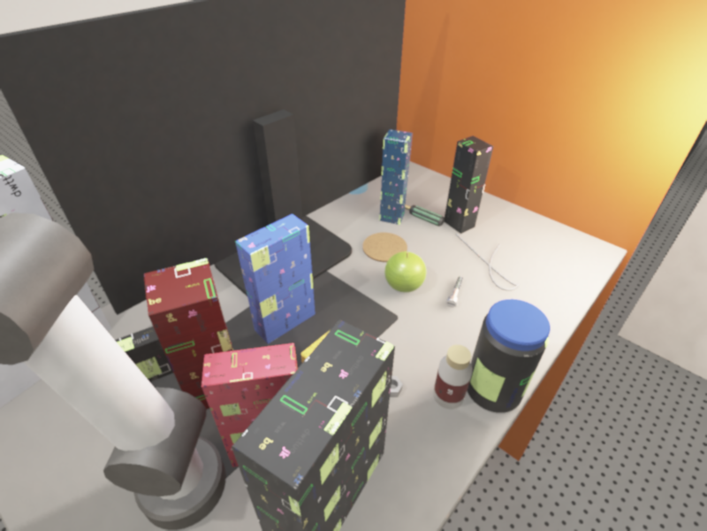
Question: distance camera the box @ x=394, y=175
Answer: Approximately 86.1 cm.

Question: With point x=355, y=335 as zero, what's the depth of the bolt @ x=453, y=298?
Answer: Close to 31.5 cm.

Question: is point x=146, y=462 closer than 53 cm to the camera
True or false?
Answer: true

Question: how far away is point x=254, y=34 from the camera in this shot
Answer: 58.8 cm.

